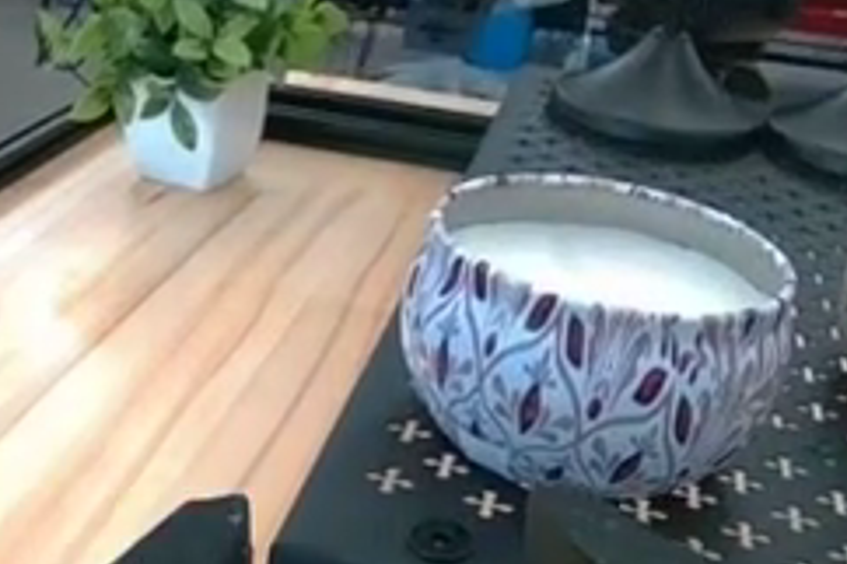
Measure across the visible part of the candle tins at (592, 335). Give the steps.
Real size: about 6.2 cm
Edges: (399, 313), (792, 358)
Size in pixels = sqrt((792 - 399)^2 + (358 - 313)^2) = 396 px
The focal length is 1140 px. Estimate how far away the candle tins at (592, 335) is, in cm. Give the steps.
Depth = focal length * real size / size in pixels = 1140 * 6.2 / 396 = 17.8 cm
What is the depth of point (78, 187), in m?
0.67
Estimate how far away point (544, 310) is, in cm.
16.6
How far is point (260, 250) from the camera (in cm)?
61.0
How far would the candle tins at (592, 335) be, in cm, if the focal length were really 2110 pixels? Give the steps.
Depth = focal length * real size / size in pixels = 2110 * 6.2 / 396 = 33.0 cm
